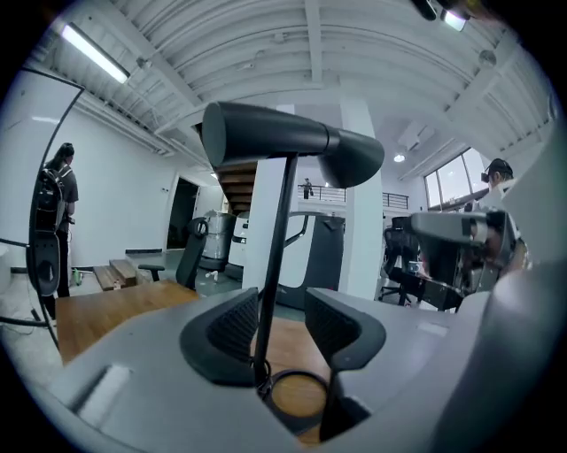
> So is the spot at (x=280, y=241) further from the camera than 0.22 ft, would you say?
Yes.
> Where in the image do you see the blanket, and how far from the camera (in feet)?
I can't tell, because I don't see any blanket.
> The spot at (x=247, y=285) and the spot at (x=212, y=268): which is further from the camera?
Comparing how far the spot at (x=247, y=285) and the spot at (x=212, y=268) are from the camera, the farther is the spot at (x=212, y=268).
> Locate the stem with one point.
(x=276, y=249)
